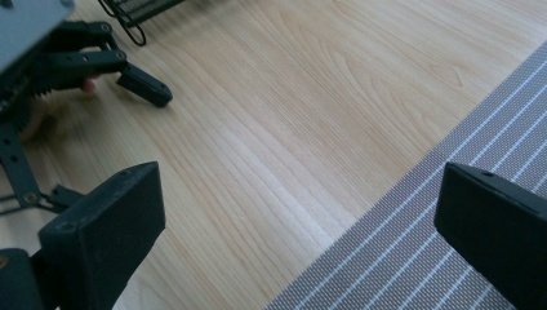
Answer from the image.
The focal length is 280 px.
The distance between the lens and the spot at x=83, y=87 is 234 millimeters.
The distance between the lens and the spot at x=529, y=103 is 222 millimeters.
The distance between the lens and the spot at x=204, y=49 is 272 millimeters.
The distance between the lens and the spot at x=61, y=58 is 184 millimeters.
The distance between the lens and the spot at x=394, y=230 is 180 millimeters.
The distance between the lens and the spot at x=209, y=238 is 185 millimeters.
